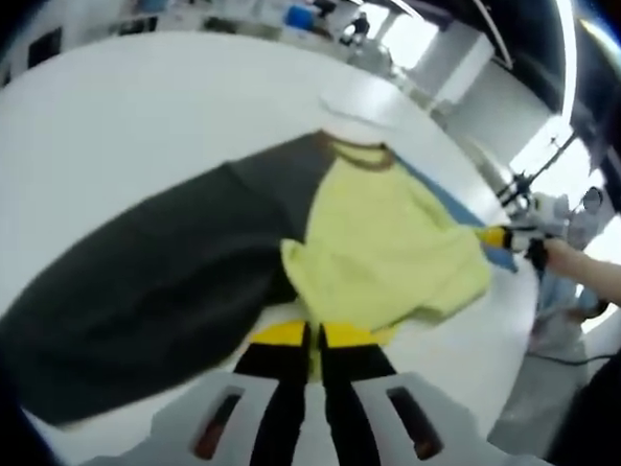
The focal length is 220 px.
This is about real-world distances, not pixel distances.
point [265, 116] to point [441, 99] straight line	449.0 centimetres
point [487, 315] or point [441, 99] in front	point [487, 315]
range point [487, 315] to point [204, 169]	40.2 centimetres
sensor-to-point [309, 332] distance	10.1 centimetres
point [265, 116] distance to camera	25.9 centimetres
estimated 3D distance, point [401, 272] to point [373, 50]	245.6 centimetres
